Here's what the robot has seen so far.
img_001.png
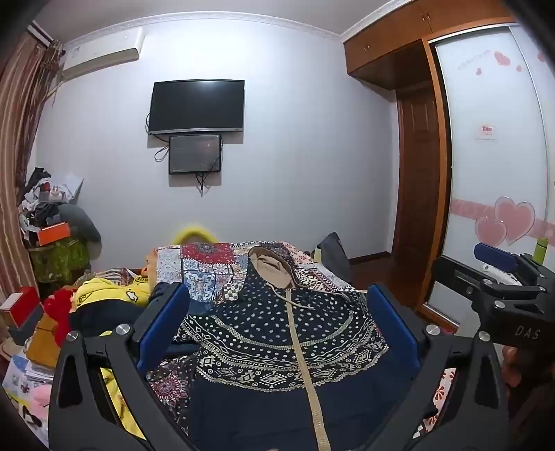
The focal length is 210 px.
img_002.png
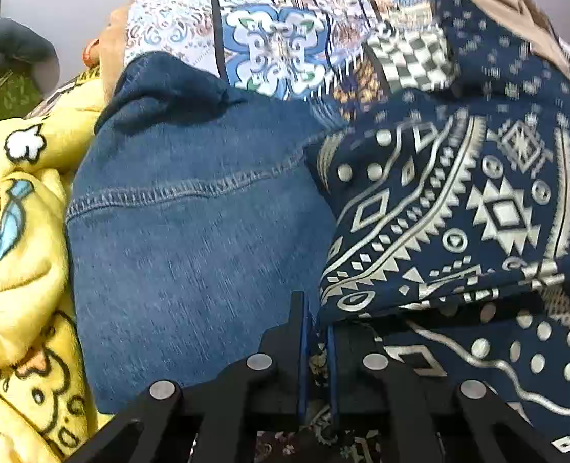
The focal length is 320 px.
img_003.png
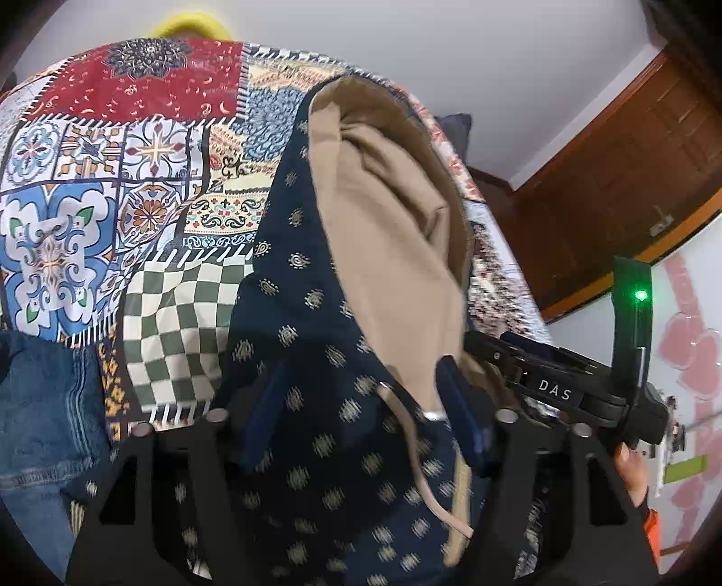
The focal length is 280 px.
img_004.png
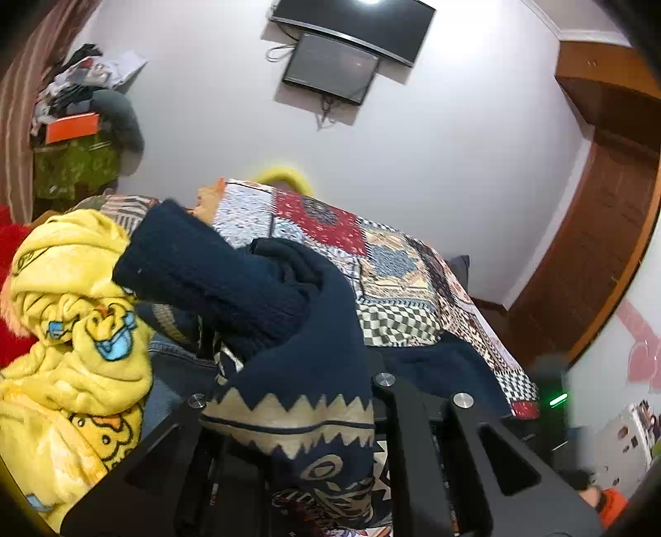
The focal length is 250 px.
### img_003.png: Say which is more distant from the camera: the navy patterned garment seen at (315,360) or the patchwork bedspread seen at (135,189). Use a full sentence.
As for the navy patterned garment seen at (315,360) and the patchwork bedspread seen at (135,189), the farther away is the patchwork bedspread.

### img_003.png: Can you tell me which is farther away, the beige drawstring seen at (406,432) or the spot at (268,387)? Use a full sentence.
Of the beige drawstring seen at (406,432) and the spot at (268,387), the one with the larger depth is the beige drawstring seen at (406,432).

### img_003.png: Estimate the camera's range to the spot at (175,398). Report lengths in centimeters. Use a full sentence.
The spot at (175,398) appears at a camera distance of 11.8 cm.

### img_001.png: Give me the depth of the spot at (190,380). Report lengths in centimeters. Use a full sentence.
The spot at (190,380) appears at a camera distance of 31.8 cm.

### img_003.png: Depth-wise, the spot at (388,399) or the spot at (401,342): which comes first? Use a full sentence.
Of the spot at (401,342) and the spot at (388,399), the one nearer the lens is the spot at (388,399).

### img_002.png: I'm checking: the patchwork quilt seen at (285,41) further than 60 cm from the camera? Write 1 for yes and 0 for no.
0

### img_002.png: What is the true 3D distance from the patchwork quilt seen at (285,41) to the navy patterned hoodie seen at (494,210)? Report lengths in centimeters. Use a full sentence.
The direct distance between the patchwork quilt seen at (285,41) and the navy patterned hoodie seen at (494,210) works out to 28.2 cm.

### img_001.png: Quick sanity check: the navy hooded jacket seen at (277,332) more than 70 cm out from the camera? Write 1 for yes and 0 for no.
0

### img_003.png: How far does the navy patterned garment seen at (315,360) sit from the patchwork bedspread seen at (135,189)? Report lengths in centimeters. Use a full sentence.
The patchwork bedspread seen at (135,189) and the navy patterned garment seen at (315,360) are 19.0 cm apart.

